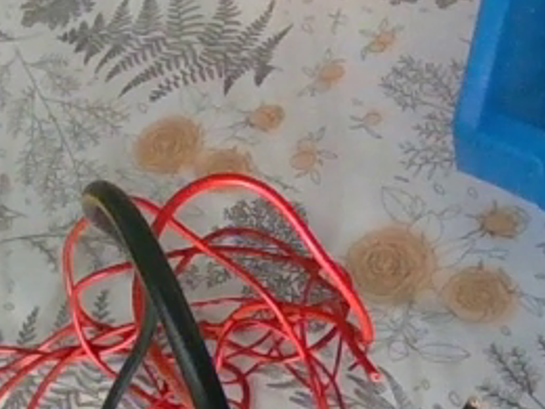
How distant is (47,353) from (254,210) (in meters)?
0.12

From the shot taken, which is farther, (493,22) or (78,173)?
(78,173)

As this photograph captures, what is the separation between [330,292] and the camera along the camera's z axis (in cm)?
37.6

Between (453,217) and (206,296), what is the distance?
12.1cm

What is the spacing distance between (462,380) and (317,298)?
73mm

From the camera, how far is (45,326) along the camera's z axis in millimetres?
402

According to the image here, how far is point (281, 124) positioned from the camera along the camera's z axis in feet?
1.45

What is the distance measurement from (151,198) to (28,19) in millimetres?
199

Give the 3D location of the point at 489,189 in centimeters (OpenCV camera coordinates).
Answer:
(10.1, -0.7, 38.8)

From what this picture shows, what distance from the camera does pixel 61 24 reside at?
1.770ft

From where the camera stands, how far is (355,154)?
41.8cm

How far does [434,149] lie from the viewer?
1.339 feet

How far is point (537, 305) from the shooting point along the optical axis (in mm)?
350

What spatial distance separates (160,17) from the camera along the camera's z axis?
51.8 cm

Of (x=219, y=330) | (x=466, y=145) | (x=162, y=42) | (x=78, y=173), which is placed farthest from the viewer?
(x=162, y=42)

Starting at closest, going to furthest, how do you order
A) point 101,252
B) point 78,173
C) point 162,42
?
point 101,252 < point 78,173 < point 162,42

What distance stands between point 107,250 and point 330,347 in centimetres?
13.0

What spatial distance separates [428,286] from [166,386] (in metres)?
0.12

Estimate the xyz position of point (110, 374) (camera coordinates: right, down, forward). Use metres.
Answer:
(-0.075, 0.078, 0.376)

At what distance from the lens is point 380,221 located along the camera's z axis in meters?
0.39

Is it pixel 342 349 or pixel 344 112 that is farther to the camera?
pixel 344 112

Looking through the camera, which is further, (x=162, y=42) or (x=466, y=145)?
(x=162, y=42)

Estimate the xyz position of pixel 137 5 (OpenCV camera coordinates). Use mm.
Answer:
(-89, -131, 531)
